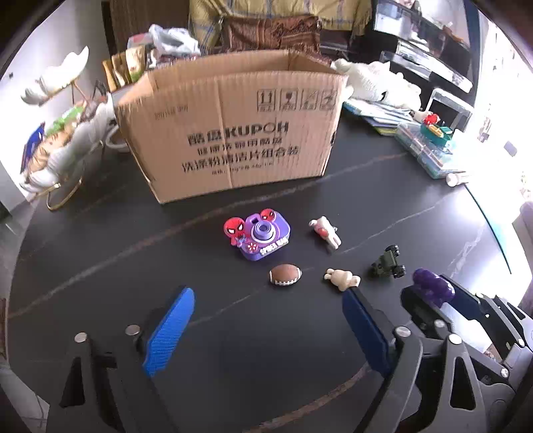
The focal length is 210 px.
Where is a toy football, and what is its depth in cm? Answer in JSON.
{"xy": [286, 274], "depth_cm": 18.8}
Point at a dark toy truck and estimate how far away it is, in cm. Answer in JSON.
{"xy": [388, 261], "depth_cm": 17.5}
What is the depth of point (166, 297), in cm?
18.9
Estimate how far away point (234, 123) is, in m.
0.18
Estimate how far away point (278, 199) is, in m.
0.26
